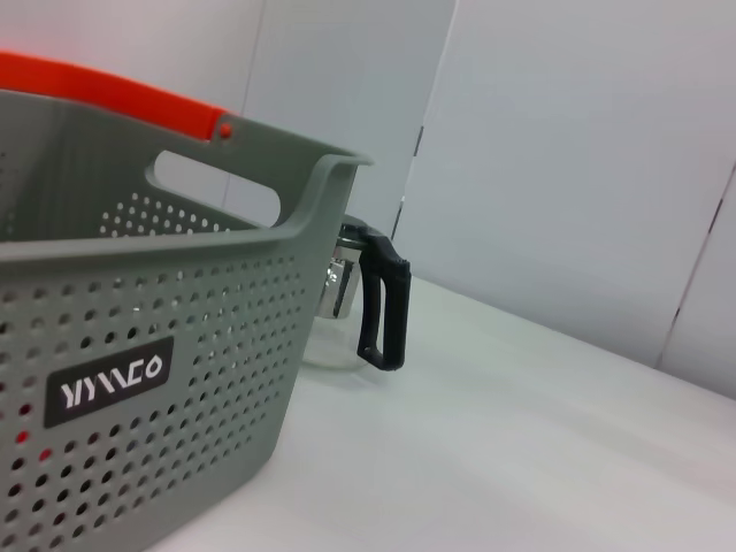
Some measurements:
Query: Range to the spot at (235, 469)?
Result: approx. 378 mm
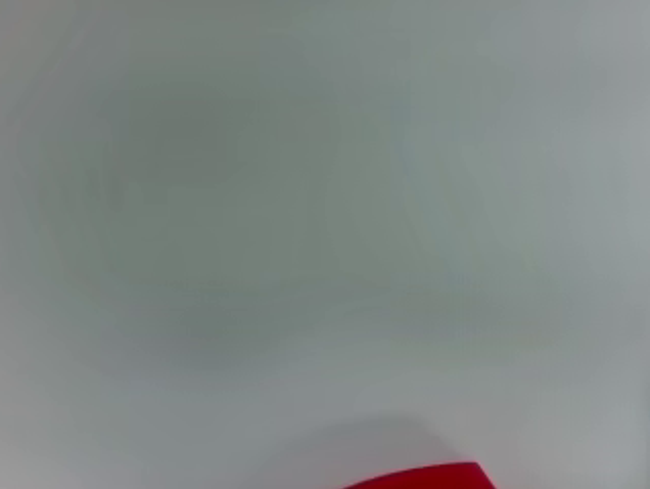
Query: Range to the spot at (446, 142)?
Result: approx. 233 mm
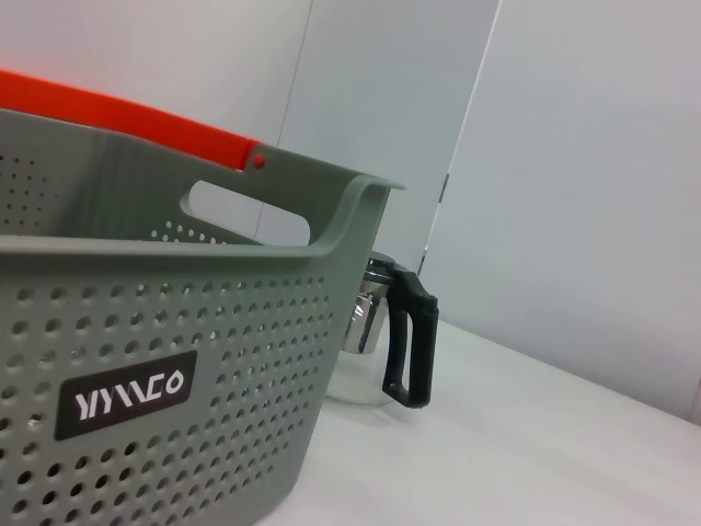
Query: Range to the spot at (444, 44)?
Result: approx. 838 mm
